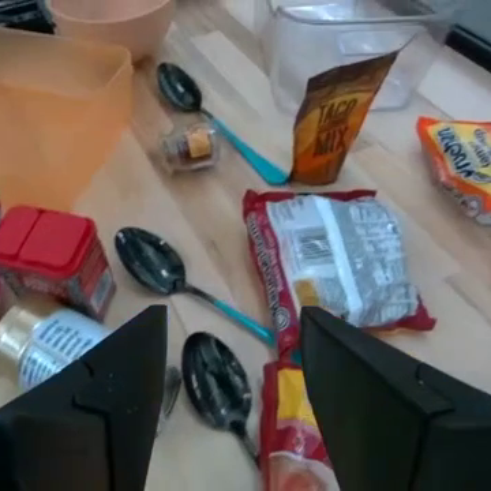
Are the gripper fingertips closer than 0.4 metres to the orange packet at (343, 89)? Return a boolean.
True
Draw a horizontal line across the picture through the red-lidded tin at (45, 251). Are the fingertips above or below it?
Below.
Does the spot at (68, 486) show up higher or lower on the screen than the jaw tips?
Lower.
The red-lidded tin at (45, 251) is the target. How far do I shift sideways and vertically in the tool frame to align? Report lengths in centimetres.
Left: 10.2 centimetres, down: 4.4 centimetres.
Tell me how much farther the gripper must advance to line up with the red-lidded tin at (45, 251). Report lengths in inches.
Approximately 6.4 inches.
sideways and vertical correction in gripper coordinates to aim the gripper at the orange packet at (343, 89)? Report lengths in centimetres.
Right: 10.2 centimetres, up: 5.1 centimetres.
